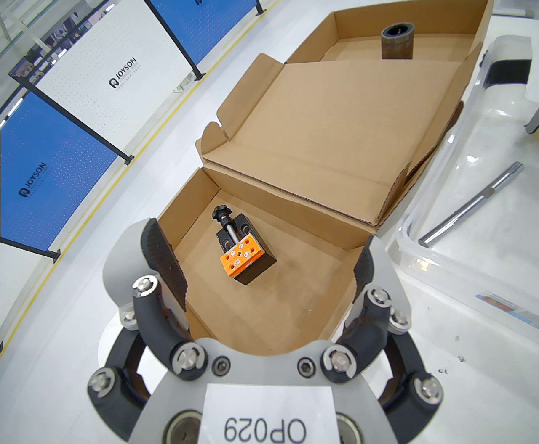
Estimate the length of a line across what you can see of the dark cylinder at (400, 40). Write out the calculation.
True span ≈ 5.1 cm
Edge pixels: (381, 40), (413, 40)
Apparent span = 413 - 381 = 32 px
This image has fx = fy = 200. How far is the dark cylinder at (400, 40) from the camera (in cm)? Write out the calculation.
Distance = focal length × true span / apparent span = 200 × 5.1 / 32 = 31.9 cm
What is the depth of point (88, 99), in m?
1.816
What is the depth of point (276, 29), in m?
2.273
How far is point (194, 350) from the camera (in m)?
0.061
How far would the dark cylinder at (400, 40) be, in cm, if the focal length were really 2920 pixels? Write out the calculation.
Distance = focal length × true span / apparent span = 2920 × 5.1 / 32 = 465.4 cm
